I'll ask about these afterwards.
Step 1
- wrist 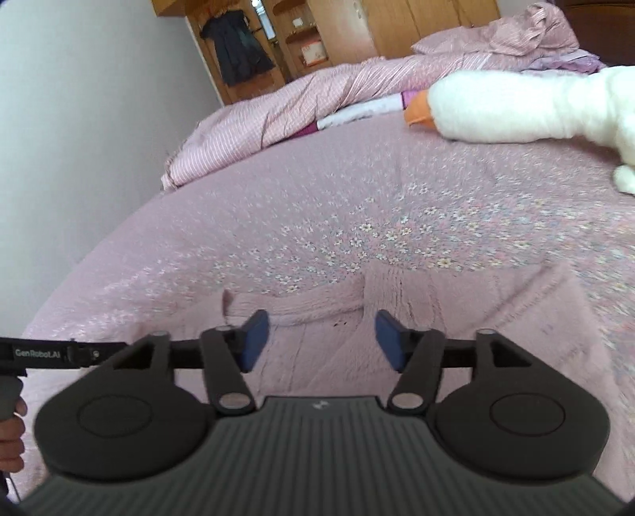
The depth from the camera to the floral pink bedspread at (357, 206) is 0.34 m.
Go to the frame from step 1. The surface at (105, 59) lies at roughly 1.49 m from the camera.
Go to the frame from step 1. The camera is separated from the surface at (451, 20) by 1.69 m.
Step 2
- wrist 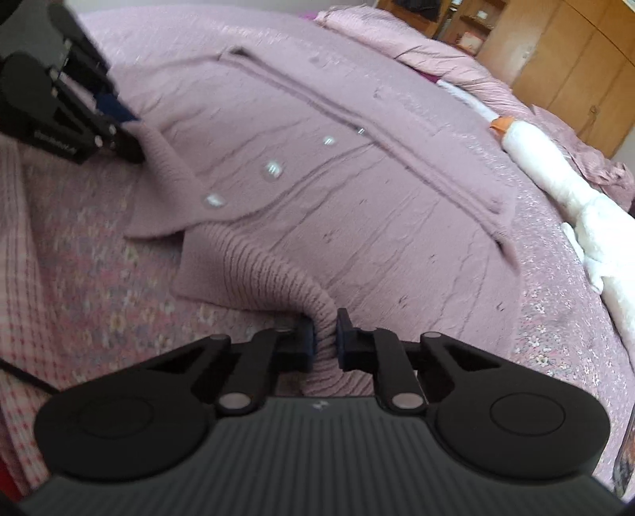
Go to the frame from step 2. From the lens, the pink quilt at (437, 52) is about 0.92 m away.
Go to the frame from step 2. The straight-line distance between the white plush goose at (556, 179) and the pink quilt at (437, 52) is 0.76 m.
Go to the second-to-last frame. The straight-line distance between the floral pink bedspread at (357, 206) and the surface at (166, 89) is 2.76 m.
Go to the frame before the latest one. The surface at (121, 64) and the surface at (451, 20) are 2.71 m apart.
